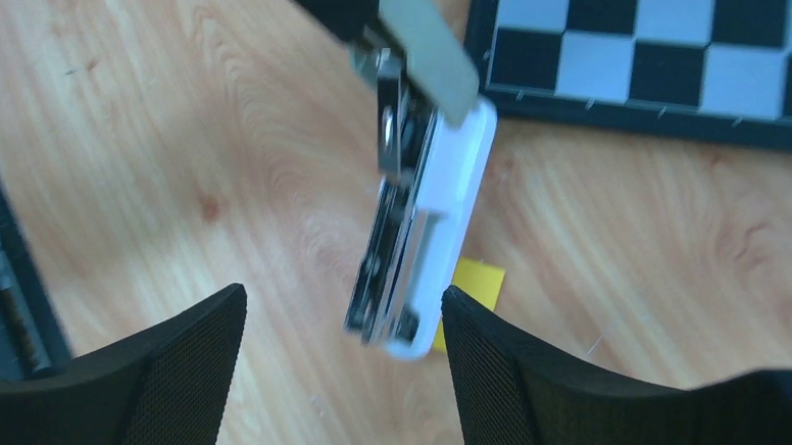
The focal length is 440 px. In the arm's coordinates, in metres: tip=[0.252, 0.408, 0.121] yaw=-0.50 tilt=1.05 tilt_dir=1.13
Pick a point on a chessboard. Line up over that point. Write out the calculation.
Chessboard: at (672, 65)
Spot straight below the gripper: (349, 296)
Offset right in the image: about 0.159 m
Offset up in the image: about 0.119 m
Image right, in the arm's axes = (cos(yaw), sin(yaw)) = (cos(-0.50), sin(-0.50)) = (0.878, -0.479)
Image up, in the arm's axes = (-sin(yaw), cos(yaw)) = (0.479, 0.878)
Move = offset right * image right + offset up * image up = 0.159 * (0.878, -0.479) + 0.119 * (0.479, 0.878) = (0.197, 0.028) m
Goal = tip + move = (0.252, 0.408) + (0.197, 0.028) = (0.449, 0.436) m
Length of the move = sqrt(0.197^2 + 0.028^2) = 0.199 m
Lined up before the move (within 0.02 m)? 0.199 >= 0.02, so no
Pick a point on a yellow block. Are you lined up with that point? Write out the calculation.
Yellow block: at (480, 278)
Spot straight below the gripper: (349, 296)
Offset right in the image: about 0.060 m
Offset up in the image: about 0.012 m
Image right, in the arm's axes = (cos(yaw), sin(yaw)) = (cos(-0.50), sin(-0.50)) = (0.878, -0.479)
Image up, in the arm's axes = (-sin(yaw), cos(yaw)) = (0.479, 0.878)
Move = offset right * image right + offset up * image up = 0.060 * (0.878, -0.479) + 0.012 * (0.479, 0.878) = (0.058, -0.018) m
Goal = tip + move = (0.252, 0.408) + (0.058, -0.018) = (0.310, 0.390) m
Length of the move = sqrt(0.058^2 + (-0.018)^2) = 0.061 m
Lined up (within 0.02 m)? 0.061 >= 0.02, so no
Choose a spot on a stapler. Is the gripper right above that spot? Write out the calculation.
Stapler: at (410, 60)
Spot straight below the gripper: (349, 296)
Offset right in the image: about 0.024 m
Offset up in the image: about 0.062 m
Image right, in the arm's axes = (cos(yaw), sin(yaw)) = (cos(-0.50), sin(-0.50)) = (0.878, -0.479)
Image up, in the arm's axes = (-sin(yaw), cos(yaw)) = (0.479, 0.878)
Move = offset right * image right + offset up * image up = 0.024 * (0.878, -0.479) + 0.062 * (0.479, 0.878) = (0.051, 0.043) m
Goal = tip + move = (0.252, 0.408) + (0.051, 0.043) = (0.303, 0.451) m
Length of the move = sqrt(0.051^2 + 0.043^2) = 0.067 m
Lined up (within 0.02 m)? 0.067 >= 0.02, so no
